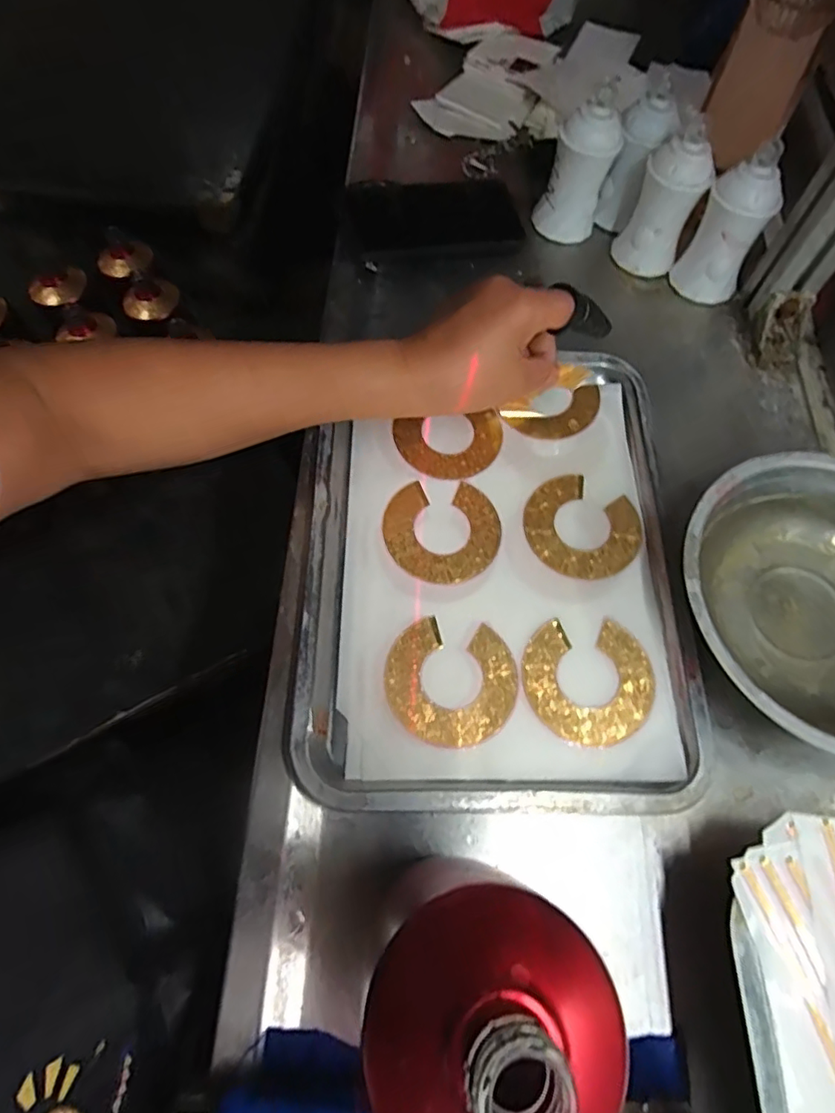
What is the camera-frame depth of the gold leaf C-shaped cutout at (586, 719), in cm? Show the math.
Edges: (522, 684), (655, 684)
Actual size across the view ≈ 8.7 cm
Apparent size = 655 − 522 = 133 px
Focal length ≈ 580 px
Depth = focal length × actual size ÷ apparent size = 580 × 8.7 ÷ 133 = 37.9 cm
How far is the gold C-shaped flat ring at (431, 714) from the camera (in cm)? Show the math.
Edges: (383, 684), (518, 684)
Actual size across the view ≈ 8.7 cm
Apparent size = 518 − 383 = 135 px
Depth = focal length × actual size ÷ apparent size = 580 × 8.7 ÷ 135 = 37.4 cm
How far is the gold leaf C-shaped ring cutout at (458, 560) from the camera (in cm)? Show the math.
Edges: (381, 531), (501, 531)
Actual size across the view ≈ 8.6 cm
Apparent size = 501 − 381 = 120 px
Depth = focal length × actual size ÷ apparent size = 580 × 8.6 ÷ 120 = 41.6 cm
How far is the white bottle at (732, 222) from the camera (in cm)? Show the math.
Edges: (778, 139), (689, 301)
Actual size across the view ≈ 16.0 cm
Apparent size = √((778 − 689)² + (301 − 139)²) = 185 px
Depth = focal length × actual size ÷ apparent size = 580 × 16.0 ÷ 185 = 50.2 cm
